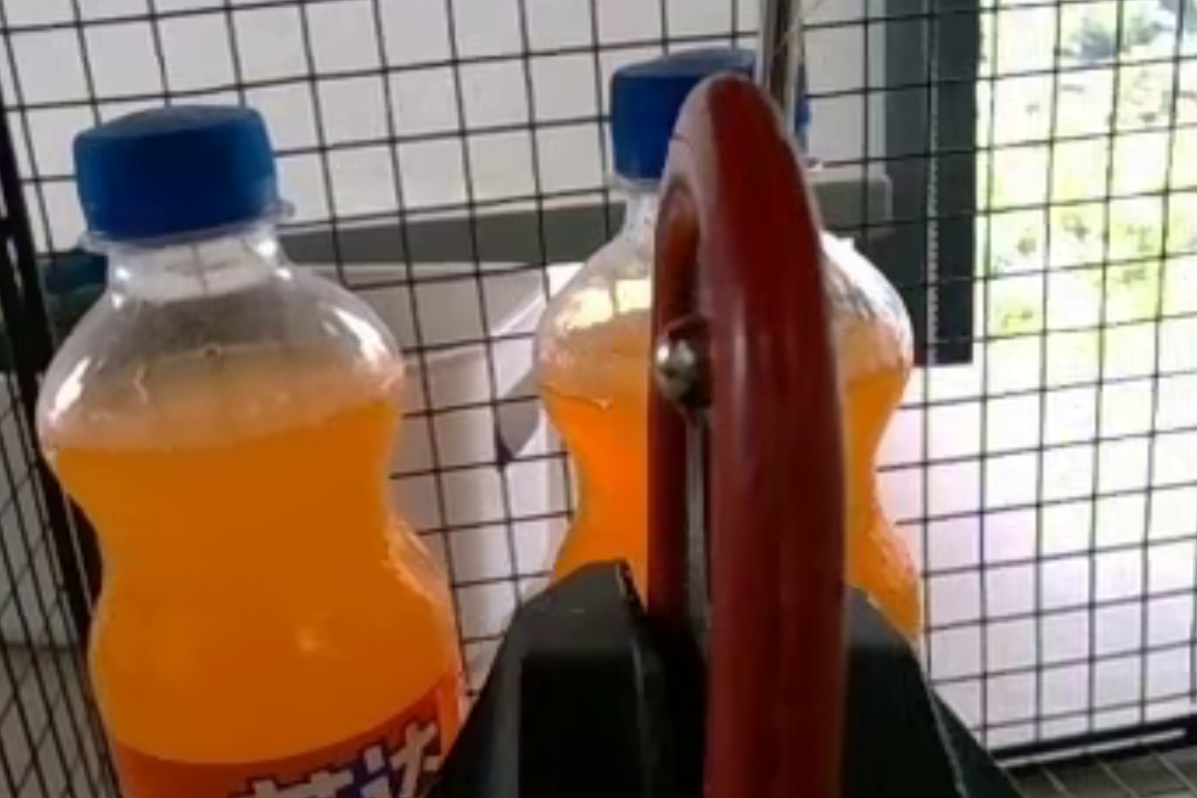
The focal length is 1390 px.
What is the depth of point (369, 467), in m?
0.215
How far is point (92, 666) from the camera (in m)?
0.225
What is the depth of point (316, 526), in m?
0.211
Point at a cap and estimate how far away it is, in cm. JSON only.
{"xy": [162, 173], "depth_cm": 19.5}
